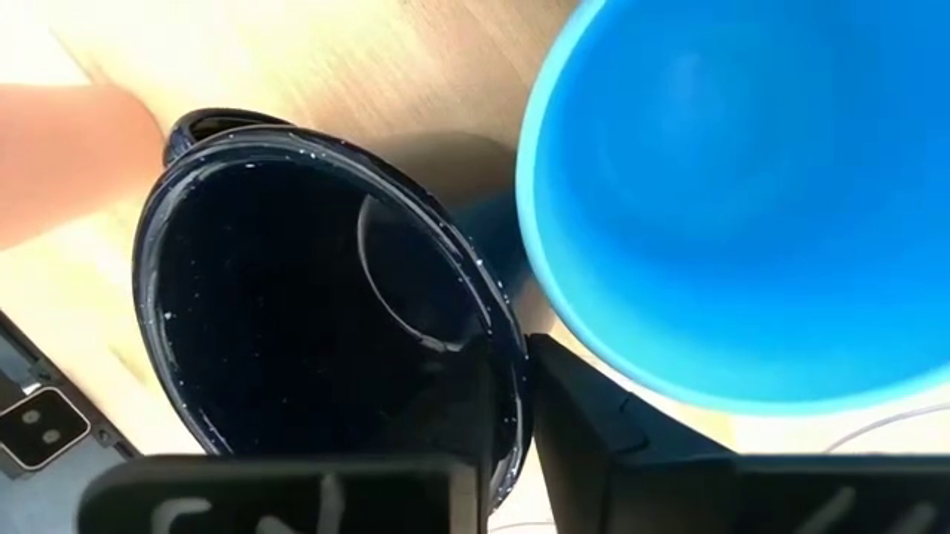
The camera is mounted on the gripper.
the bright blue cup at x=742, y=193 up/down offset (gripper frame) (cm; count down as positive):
-2.7
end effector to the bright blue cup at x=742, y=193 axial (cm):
4.9
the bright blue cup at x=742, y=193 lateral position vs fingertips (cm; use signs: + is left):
-7.3
